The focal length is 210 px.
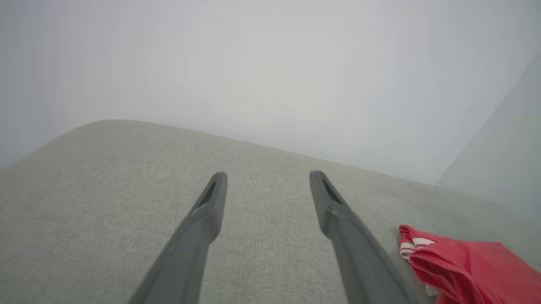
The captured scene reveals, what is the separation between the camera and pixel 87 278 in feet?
0.539

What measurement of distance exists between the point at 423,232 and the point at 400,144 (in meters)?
0.462

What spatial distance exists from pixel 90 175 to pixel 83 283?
15.1cm

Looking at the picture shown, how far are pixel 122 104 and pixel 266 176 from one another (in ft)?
1.554

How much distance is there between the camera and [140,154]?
0.323 meters

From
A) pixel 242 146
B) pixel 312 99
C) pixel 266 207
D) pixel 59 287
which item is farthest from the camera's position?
pixel 312 99

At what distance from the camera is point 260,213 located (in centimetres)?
26.3

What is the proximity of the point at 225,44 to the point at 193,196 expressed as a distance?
15.29 inches

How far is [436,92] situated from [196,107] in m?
0.685

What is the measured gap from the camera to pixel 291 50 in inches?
20.17

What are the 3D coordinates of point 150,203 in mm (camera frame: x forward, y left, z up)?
(242, 137, -71)

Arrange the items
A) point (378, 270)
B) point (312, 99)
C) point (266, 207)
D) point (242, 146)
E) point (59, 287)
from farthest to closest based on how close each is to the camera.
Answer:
point (312, 99) > point (242, 146) > point (266, 207) > point (59, 287) > point (378, 270)

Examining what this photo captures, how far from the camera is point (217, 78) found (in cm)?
53.9

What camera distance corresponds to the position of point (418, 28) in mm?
501

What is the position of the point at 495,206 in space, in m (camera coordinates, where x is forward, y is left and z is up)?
(0.449, -0.529, -0.147)

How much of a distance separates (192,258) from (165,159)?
11.53 inches

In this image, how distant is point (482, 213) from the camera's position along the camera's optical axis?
0.398 meters

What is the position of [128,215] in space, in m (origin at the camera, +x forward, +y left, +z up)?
(0.223, 0.151, -0.078)

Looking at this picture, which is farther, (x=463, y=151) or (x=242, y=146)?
(x=463, y=151)

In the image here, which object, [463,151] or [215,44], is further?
[463,151]

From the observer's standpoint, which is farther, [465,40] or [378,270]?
[465,40]

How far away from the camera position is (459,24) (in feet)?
1.635

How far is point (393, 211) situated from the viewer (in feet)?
1.071
